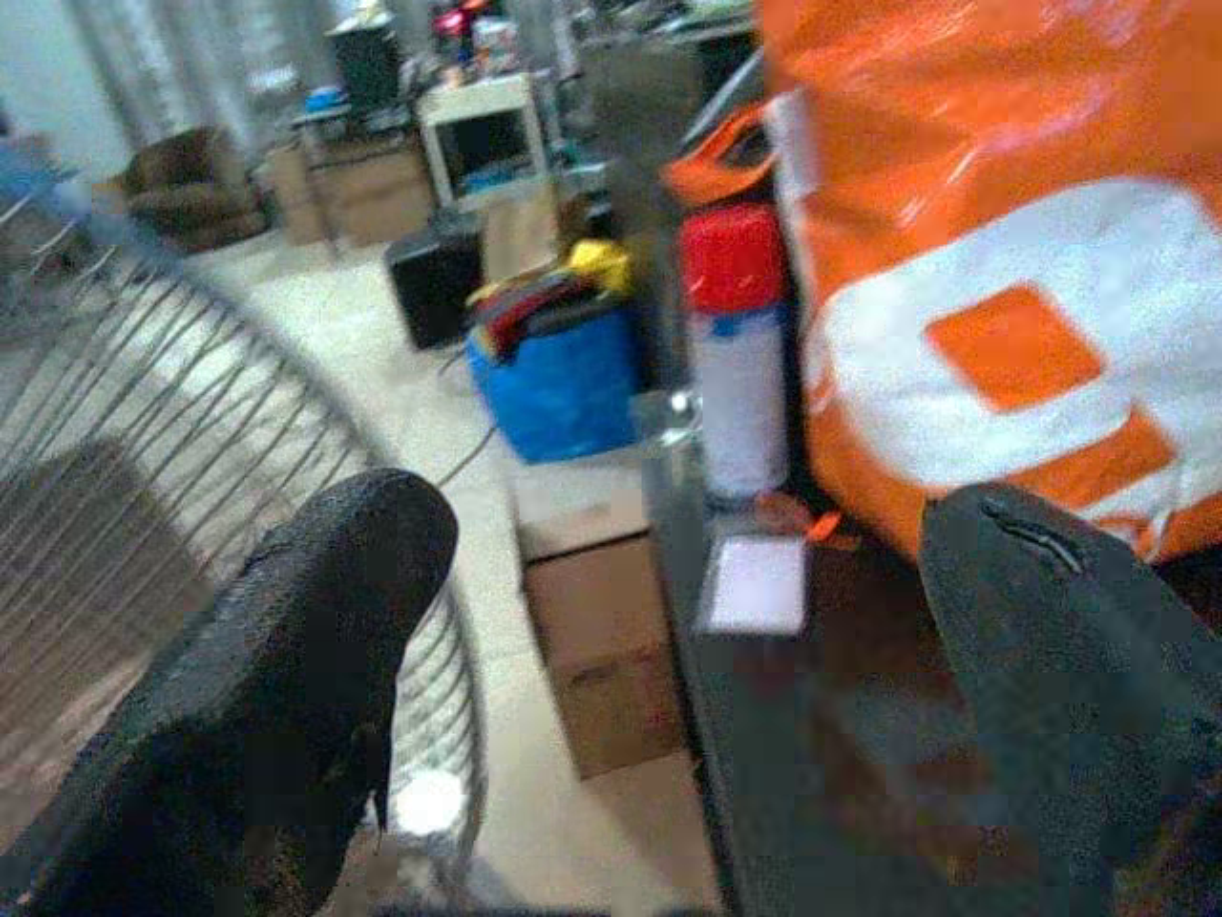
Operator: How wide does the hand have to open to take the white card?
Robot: 53 millimetres
